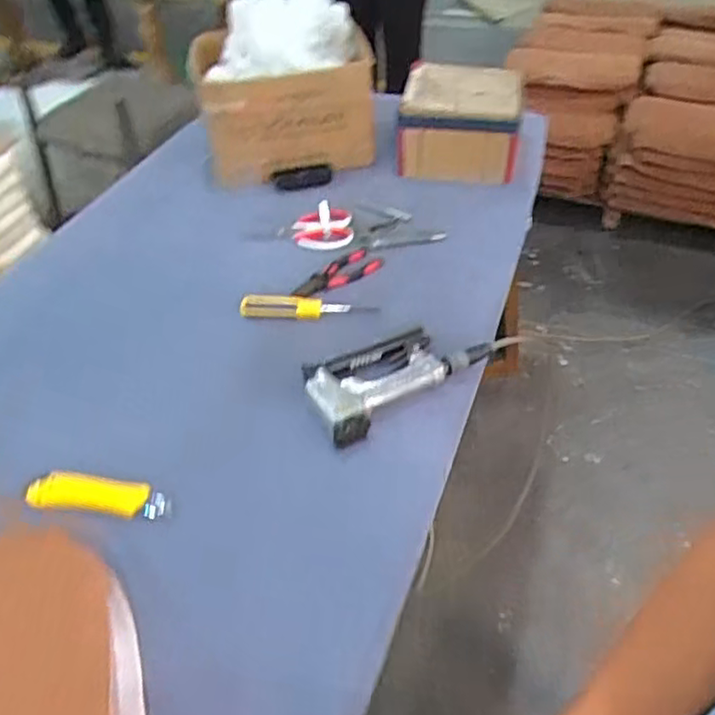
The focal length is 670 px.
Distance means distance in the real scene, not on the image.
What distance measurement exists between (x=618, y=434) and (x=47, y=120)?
2105 millimetres

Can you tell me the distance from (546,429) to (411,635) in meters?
0.667

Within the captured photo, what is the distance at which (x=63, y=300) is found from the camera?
116.4 centimetres

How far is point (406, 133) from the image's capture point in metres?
1.205

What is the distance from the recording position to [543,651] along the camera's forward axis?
143.8cm

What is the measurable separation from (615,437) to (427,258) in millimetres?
934

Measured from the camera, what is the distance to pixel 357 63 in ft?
3.879

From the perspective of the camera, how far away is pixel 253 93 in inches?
43.83

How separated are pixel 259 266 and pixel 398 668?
2.737 ft

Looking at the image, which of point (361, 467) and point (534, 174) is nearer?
point (361, 467)

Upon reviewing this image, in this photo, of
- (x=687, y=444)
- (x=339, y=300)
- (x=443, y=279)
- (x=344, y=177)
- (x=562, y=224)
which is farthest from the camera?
(x=562, y=224)

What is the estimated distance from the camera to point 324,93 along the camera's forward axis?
3.713ft

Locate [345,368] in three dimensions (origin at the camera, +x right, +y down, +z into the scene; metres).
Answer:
(-0.016, 0.015, 0.868)

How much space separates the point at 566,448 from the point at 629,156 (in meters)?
0.946

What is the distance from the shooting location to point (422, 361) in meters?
0.856

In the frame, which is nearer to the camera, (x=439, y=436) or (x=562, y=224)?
(x=439, y=436)

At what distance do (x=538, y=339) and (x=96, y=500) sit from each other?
4.878 feet

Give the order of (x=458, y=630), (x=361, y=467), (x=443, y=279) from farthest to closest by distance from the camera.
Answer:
(x=458, y=630) → (x=443, y=279) → (x=361, y=467)

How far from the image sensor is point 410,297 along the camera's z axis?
3.369 feet

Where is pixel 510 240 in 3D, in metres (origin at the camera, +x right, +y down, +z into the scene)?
(0.248, -0.190, 1.088)

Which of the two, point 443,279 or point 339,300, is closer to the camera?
point 339,300

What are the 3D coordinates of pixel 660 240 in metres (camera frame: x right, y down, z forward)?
(0.990, -0.382, 2.188)

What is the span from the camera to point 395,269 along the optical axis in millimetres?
1053
